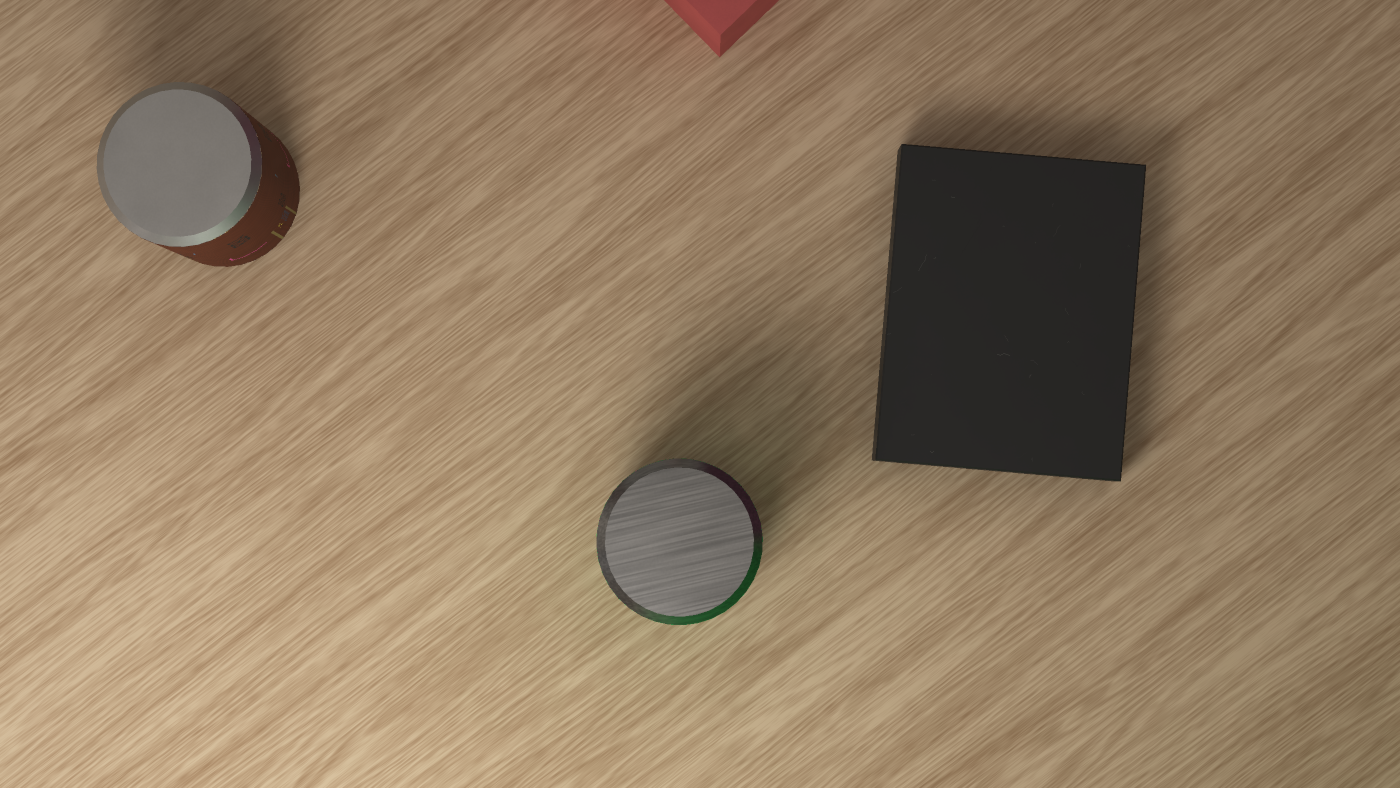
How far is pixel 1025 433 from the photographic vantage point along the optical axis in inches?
45.51

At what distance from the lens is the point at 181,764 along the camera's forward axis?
117.7 cm

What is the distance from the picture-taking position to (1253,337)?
46.60 inches

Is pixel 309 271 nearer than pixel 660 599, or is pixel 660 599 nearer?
pixel 660 599

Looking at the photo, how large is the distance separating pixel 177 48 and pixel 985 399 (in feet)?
1.414

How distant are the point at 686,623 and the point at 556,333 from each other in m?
0.184

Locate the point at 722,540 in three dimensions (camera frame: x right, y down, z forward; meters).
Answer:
(0.010, 0.065, 1.071)

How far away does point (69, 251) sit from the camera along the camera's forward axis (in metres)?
1.186

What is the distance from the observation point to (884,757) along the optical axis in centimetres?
117.7

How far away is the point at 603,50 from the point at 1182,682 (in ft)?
1.375

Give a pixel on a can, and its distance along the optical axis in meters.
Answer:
(679,541), 1.071 meters

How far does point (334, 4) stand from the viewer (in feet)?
3.905

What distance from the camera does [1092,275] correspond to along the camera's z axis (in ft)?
3.801

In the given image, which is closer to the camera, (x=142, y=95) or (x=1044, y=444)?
(x=142, y=95)

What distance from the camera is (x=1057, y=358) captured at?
1.157 m

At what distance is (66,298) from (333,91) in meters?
0.165

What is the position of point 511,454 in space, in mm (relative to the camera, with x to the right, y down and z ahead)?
(-92, 30, 1182)
